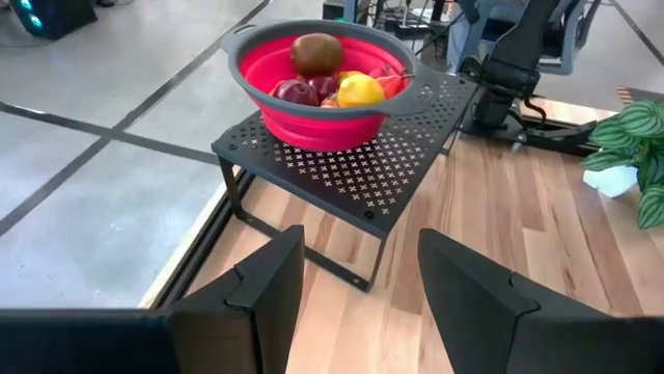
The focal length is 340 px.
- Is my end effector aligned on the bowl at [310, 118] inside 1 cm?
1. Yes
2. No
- 2
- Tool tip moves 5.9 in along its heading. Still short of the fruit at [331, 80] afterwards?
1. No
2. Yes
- 2
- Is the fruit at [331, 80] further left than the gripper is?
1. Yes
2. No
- 1
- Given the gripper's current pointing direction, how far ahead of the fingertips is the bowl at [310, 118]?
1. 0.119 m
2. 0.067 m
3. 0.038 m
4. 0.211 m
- 4
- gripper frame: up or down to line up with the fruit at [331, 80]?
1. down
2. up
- 2
